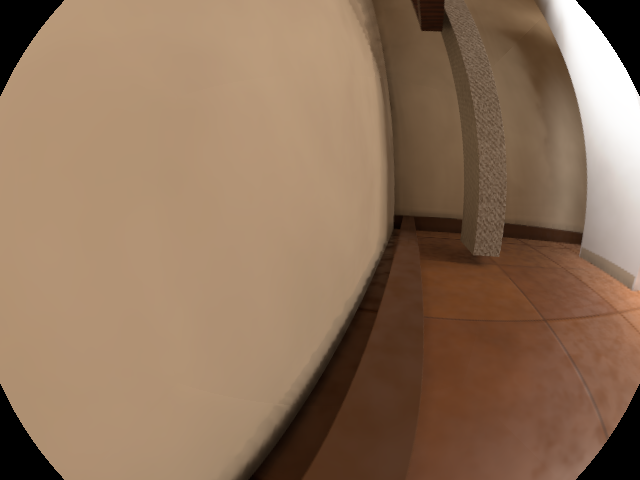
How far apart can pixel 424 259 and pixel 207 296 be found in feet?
2.95

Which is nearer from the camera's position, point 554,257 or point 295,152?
point 295,152

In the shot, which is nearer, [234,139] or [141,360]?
[141,360]

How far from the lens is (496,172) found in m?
0.59

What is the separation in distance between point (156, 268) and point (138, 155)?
0.182 feet

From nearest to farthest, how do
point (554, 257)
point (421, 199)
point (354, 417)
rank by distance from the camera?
point (354, 417) < point (554, 257) < point (421, 199)

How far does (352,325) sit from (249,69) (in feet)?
1.59

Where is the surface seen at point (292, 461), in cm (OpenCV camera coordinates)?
(-3.4, 27.3, 15.5)

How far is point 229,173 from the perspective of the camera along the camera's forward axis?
12.3 centimetres

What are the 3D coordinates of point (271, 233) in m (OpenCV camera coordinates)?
(-0.040, -0.005, 0.172)

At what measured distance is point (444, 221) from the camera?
132.3 cm

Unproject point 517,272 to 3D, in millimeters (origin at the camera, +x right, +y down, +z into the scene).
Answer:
(816, 134, 595)

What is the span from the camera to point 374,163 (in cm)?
61.6

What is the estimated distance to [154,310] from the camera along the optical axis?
79 mm

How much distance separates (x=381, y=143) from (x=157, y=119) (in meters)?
0.84

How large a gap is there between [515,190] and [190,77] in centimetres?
183.5

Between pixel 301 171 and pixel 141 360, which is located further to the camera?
pixel 301 171

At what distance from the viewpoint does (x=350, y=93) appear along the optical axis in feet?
1.17

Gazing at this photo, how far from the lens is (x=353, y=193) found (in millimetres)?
399

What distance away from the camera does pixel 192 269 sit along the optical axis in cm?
10.3

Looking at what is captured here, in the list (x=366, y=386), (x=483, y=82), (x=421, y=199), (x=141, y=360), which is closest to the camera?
(x=141, y=360)

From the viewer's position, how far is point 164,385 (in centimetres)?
7.6

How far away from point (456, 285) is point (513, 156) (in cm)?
131.4
